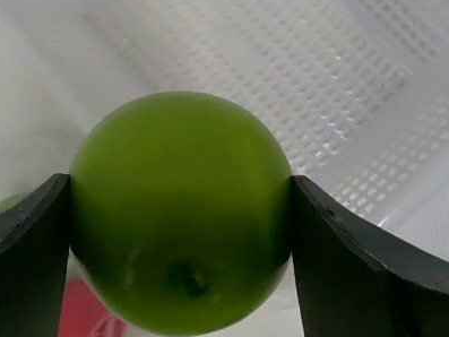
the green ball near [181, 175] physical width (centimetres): 6.2
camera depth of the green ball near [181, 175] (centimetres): 11.8
